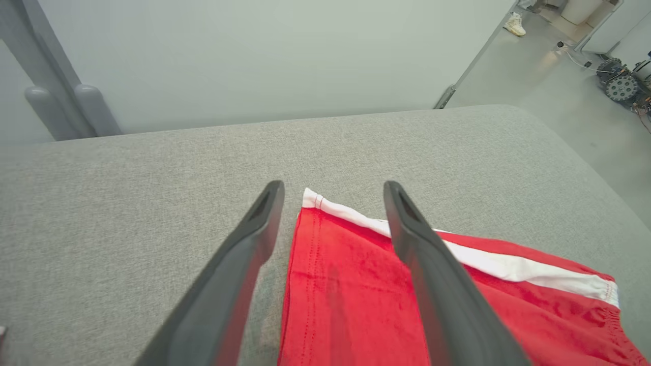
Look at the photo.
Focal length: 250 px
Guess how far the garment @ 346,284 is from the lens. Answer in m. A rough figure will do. Around 0.19 m.
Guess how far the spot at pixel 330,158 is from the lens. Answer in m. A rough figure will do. Around 0.28 m.
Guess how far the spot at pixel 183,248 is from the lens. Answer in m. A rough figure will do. Around 0.18 m.
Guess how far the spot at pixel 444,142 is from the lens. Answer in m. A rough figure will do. Around 0.35 m.
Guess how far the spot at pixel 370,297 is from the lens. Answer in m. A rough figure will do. Around 0.19 m.
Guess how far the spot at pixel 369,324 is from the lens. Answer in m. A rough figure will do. Around 0.18 m.
